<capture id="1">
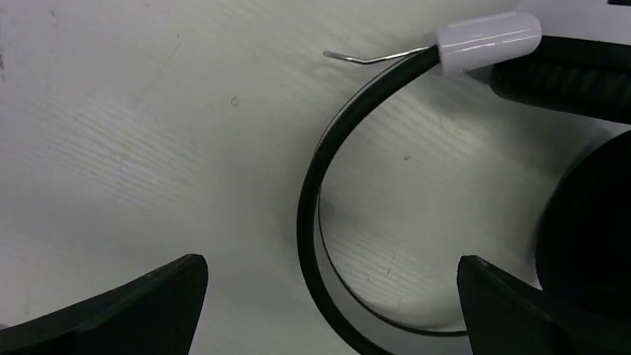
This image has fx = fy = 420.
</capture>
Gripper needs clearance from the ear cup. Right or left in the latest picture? left
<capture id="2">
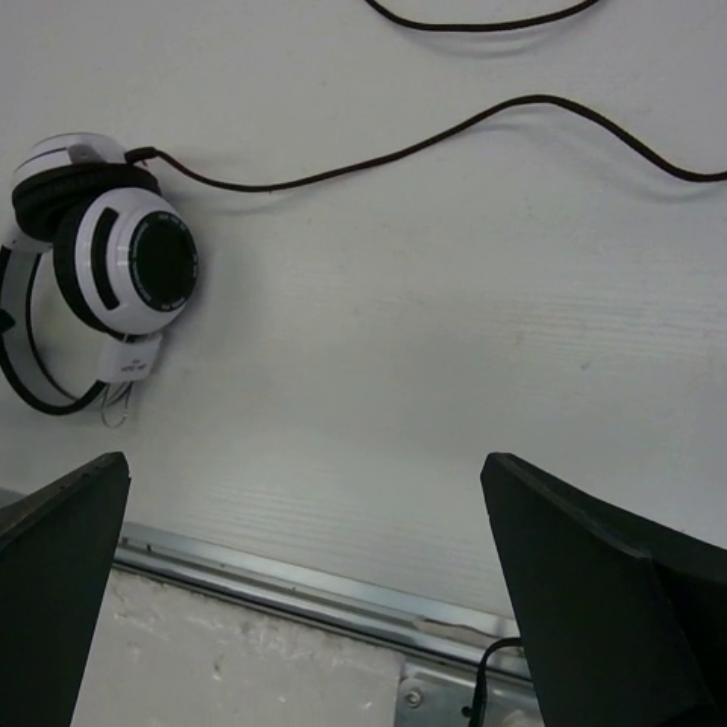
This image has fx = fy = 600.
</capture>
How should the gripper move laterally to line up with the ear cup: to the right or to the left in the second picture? left
